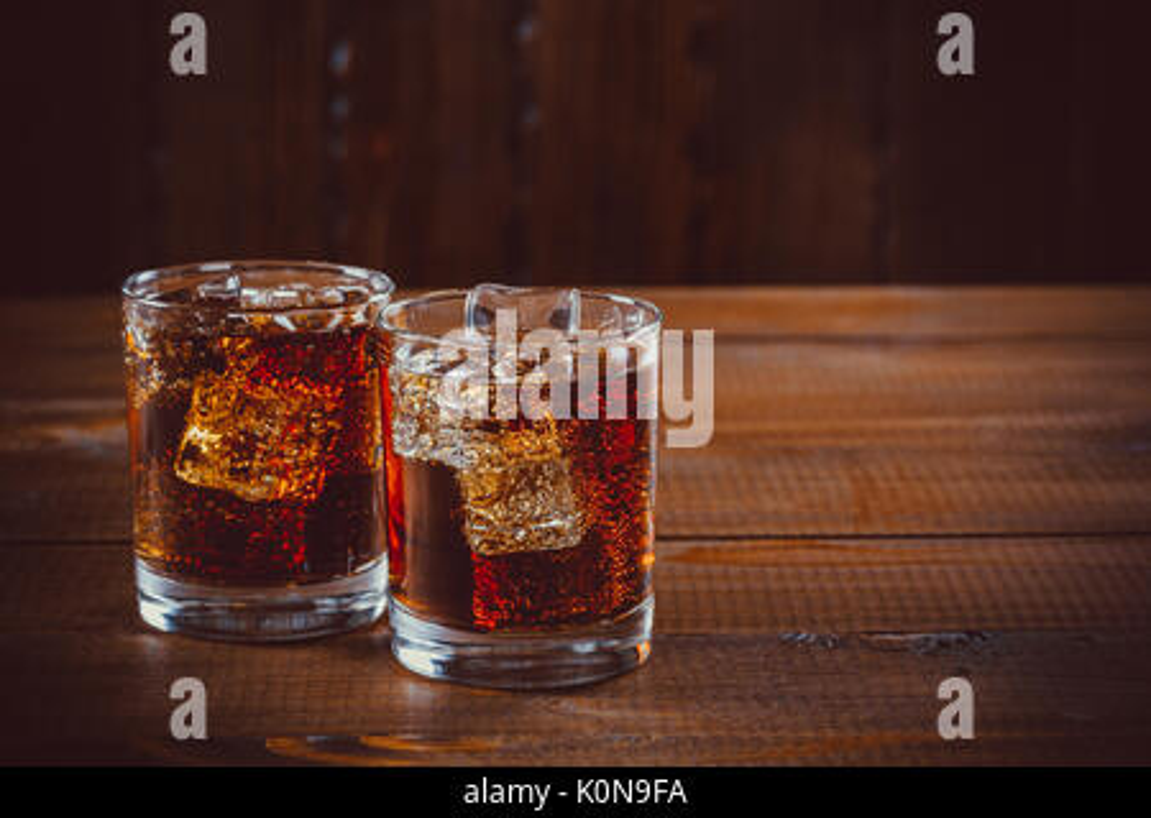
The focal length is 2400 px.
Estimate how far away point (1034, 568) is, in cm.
75.5
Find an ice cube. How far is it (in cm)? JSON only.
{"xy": [257, 435], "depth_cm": 68.2}
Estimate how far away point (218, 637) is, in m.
0.69
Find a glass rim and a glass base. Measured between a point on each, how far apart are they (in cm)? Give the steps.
Glass rim: pixel (464, 295), depth ≈ 70.5 cm
Glass base: pixel (523, 650), depth ≈ 65.5 cm
Offset across the image ≈ 10.1 cm
Depth offset = 70.5 - 65.5 = 5.0 cm
Straight-line distance = √(offset across the image² + depth offset²) = √(10.1² + 5.0²) = 11.3 cm
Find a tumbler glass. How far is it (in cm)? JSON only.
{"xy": [520, 484], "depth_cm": 65.5}
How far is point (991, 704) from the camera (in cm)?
65.1
